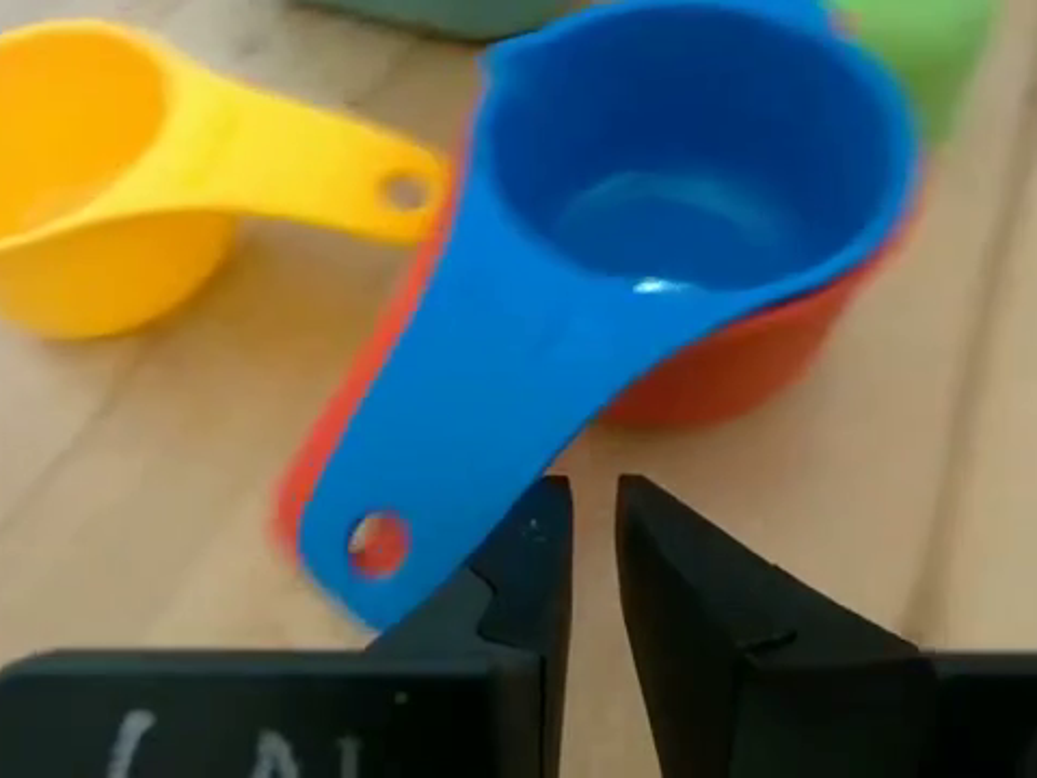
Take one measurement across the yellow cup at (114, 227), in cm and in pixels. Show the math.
Physical span ≈ 7.5 cm
Opposite edges: (72, 336), (182, 56)
Apparent span = √((182 - 72)² + (336 - 56)²) = 301 px
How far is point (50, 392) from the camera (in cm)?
17.9
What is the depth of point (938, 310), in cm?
17.3
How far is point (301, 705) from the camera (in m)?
0.04
